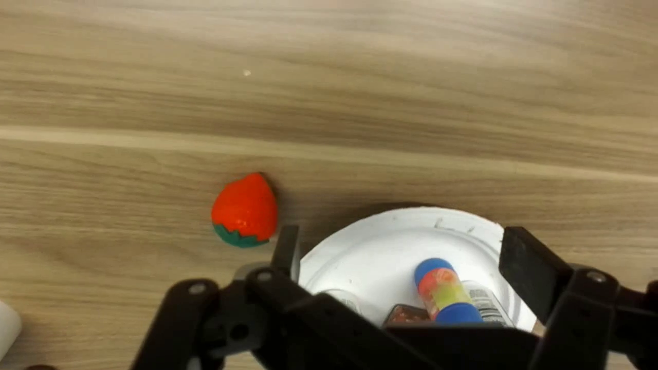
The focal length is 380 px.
| depth to the strawberry | 24 centimetres. |
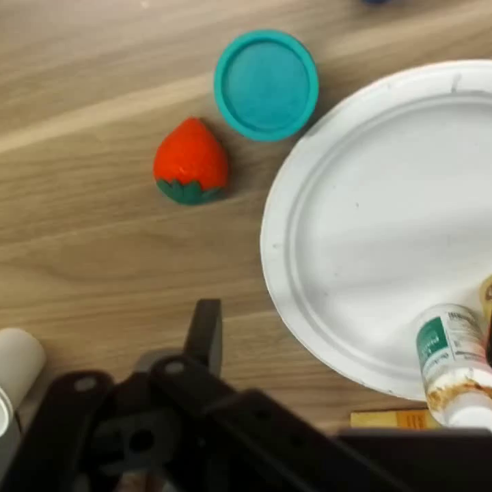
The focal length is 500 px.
| depth to the white plate | 29 centimetres. |
